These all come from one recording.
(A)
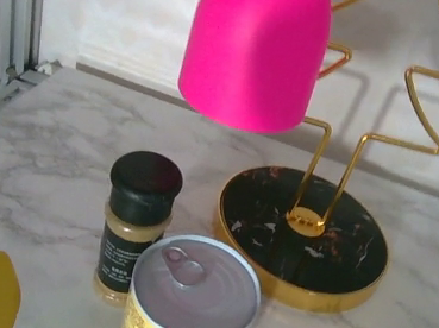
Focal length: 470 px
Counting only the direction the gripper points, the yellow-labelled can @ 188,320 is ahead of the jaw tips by 9.6 cm.
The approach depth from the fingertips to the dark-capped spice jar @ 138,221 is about 13.5 cm.
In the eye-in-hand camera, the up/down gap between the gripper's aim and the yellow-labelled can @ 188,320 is 13.4 cm down.
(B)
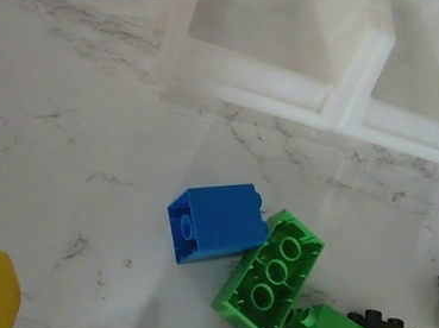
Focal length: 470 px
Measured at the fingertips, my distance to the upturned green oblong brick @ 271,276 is 16.5 cm.
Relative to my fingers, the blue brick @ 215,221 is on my left.
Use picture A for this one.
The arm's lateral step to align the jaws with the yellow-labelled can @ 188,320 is 3.3 cm left.
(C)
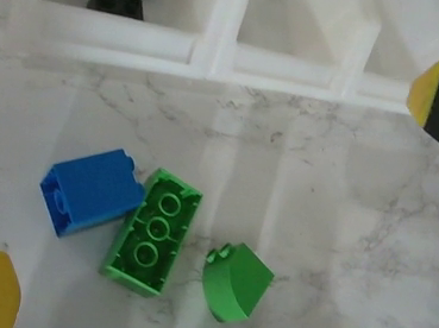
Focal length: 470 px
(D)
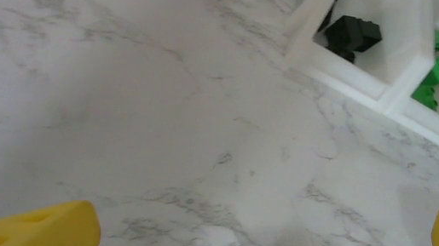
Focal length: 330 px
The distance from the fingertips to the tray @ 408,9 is 33.7 cm.
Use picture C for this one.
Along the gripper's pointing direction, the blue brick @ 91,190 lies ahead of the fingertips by 11.8 cm.
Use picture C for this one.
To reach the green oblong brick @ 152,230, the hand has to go left.
